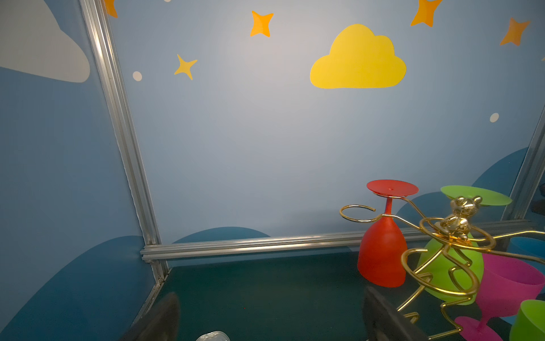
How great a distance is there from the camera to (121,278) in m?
0.471

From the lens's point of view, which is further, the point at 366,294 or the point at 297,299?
the point at 297,299

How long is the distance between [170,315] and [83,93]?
0.529 metres

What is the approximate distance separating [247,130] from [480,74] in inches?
25.05

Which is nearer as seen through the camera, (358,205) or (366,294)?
(366,294)

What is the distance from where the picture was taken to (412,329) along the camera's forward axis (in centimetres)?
6.3

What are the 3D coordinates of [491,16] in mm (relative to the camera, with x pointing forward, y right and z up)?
(470, 541, 395)

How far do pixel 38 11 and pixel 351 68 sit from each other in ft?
2.025

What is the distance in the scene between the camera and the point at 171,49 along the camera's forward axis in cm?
44.2

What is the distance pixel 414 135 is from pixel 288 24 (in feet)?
1.460

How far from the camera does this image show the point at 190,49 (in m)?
0.446

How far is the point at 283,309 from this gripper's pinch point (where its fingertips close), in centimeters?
42.1

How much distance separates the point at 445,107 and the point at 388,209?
43.1 cm

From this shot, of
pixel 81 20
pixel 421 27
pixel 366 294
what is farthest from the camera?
pixel 421 27

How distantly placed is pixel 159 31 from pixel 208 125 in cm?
20.7

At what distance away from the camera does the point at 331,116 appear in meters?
0.518

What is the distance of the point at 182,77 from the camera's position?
1.515ft

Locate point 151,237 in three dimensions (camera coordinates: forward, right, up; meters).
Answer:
(0.573, -0.351, -0.134)

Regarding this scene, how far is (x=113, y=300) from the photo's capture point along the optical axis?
17.35 inches

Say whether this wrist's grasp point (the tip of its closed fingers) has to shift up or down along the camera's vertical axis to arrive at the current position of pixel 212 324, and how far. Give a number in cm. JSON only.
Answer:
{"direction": "down", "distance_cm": 22.7}

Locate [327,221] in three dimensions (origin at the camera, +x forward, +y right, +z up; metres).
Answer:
(0.625, 0.192, -0.099)

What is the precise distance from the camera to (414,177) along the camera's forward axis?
0.596 meters

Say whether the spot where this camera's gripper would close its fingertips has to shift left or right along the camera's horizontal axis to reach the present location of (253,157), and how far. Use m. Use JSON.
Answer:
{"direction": "left", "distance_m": 0.040}

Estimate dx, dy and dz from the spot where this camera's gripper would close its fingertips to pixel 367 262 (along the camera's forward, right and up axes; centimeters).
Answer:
(24.6, 17.7, -7.0)

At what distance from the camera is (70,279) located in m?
0.354

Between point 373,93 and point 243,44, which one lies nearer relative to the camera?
point 243,44

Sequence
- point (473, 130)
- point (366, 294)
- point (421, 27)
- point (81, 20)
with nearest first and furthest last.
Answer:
point (366, 294), point (81, 20), point (421, 27), point (473, 130)
